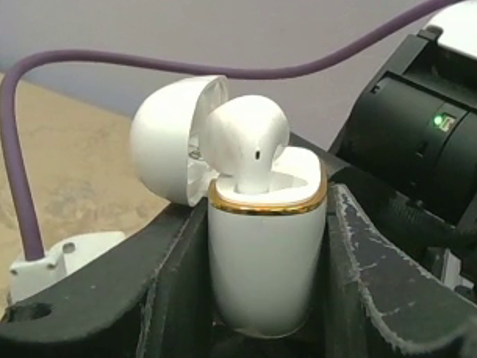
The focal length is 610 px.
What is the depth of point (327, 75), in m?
0.80
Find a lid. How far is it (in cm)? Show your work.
Location: (171, 168)
Edge pixels: (167, 199), (184, 78)
Span in pixels = sqrt((184 - 167)**2 + (199 - 78)**2) = 122 px
Physical span ~ 2.3 cm
Distance = focal length * physical span / span in pixels = 610 * 2.3 / 122 = 11.5 cm
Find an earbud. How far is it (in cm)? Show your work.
Location: (247, 132)
Edge pixels: (229, 175), (260, 96)
Span in pixels = sqrt((260 - 229)**2 + (175 - 96)**2) = 85 px
Physical span ~ 1.7 cm
Distance = focal length * physical span / span in pixels = 610 * 1.7 / 85 = 12.2 cm
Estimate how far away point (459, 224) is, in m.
0.24
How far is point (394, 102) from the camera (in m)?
0.27
